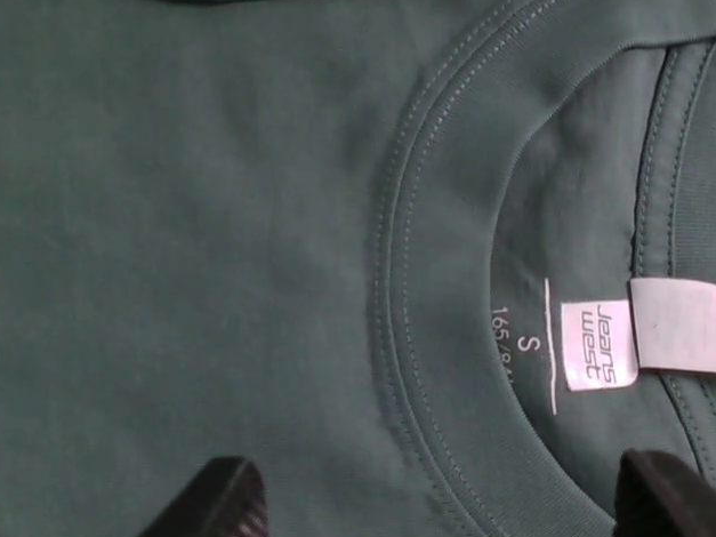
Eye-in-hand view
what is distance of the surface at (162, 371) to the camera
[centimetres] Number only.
23.3
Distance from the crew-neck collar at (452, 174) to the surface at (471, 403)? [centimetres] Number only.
5.3
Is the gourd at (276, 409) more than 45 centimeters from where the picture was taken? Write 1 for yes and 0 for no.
No gourd in this image
